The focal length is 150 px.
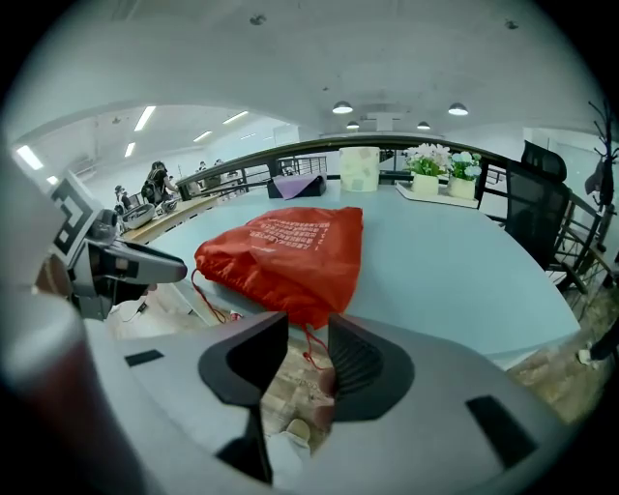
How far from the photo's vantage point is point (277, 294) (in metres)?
0.144

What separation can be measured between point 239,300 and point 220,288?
4.7 cm

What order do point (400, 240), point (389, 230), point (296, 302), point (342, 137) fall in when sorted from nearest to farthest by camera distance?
point (296, 302), point (400, 240), point (389, 230), point (342, 137)

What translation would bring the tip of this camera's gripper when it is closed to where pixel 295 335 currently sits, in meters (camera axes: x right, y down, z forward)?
(-0.005, 0.042, 0.029)

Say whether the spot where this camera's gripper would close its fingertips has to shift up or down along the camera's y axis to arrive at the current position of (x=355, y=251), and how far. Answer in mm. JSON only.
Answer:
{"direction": "up", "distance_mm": 40}

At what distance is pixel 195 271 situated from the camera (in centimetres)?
23.6

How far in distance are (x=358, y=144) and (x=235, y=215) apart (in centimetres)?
74.5

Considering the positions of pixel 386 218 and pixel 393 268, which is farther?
pixel 386 218

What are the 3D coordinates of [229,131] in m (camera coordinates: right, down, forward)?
(-2.991, -4.383, 4.433)

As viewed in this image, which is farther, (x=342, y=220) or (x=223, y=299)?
(x=342, y=220)

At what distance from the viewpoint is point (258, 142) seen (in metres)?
4.747

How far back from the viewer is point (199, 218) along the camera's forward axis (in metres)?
0.557

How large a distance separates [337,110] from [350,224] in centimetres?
444.3

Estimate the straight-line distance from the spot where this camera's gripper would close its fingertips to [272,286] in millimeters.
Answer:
54

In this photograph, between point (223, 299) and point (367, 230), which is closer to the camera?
point (223, 299)

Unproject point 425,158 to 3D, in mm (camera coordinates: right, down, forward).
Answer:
(401, -290, 370)

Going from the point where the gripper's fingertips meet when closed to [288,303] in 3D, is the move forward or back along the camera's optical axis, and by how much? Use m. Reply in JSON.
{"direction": "forward", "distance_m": 0.026}

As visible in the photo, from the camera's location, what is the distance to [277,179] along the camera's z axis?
631mm

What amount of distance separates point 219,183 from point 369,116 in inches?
231.59

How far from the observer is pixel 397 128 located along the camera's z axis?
4381mm

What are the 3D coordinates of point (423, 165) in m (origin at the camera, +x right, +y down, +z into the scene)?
(0.419, -0.280, 0.404)

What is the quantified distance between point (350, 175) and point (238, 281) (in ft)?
1.928

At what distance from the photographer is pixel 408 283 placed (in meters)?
0.168

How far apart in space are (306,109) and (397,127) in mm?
3737

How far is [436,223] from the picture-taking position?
29.2 cm

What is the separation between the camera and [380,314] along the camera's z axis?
141 millimetres

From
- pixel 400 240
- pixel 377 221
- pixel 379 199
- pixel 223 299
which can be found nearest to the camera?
pixel 223 299
